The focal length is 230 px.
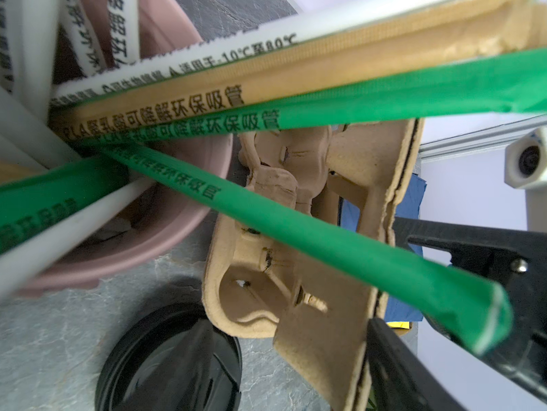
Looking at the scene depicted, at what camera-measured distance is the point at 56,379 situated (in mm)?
141

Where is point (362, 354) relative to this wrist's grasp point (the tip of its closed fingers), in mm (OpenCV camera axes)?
(33, 9, 1)

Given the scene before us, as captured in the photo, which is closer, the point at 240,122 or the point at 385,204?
the point at 240,122

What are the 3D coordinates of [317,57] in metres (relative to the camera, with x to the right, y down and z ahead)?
(0.013, -0.040, 0.066)

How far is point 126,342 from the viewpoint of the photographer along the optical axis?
5.97 inches

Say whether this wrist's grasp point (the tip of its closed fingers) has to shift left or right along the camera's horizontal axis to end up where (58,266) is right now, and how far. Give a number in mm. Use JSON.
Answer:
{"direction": "left", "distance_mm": 59}

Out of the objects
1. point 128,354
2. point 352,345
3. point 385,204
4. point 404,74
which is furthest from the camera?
point 128,354

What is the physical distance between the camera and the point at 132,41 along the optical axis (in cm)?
8.7

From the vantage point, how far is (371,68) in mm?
62

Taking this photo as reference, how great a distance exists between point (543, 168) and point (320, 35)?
162mm

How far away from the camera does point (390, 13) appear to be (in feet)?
0.19

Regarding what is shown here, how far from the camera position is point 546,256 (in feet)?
0.34

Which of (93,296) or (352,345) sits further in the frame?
(93,296)

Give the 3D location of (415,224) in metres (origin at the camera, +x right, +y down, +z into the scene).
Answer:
(0.084, 0.010, 0.132)

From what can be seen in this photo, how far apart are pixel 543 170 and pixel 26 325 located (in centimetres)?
30.7

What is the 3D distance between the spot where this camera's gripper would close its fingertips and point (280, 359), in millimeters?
180

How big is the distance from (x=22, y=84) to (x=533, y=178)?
25.5 cm

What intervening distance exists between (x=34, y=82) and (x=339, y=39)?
0.11 meters

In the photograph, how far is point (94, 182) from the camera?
0.10 m

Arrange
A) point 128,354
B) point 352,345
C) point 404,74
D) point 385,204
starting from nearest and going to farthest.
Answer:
point 404,74 < point 352,345 < point 385,204 < point 128,354

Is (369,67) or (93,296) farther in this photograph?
(93,296)

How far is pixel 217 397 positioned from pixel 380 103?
0.18 m

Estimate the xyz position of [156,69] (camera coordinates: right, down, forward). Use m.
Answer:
(-0.039, -0.043, 0.079)

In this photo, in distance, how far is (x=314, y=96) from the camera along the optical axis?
71 mm

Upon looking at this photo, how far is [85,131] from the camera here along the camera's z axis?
10.4 cm

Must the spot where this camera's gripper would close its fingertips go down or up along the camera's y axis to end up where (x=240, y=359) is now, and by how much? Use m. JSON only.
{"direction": "down", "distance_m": 0.060}

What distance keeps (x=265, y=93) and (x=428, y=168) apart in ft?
2.16
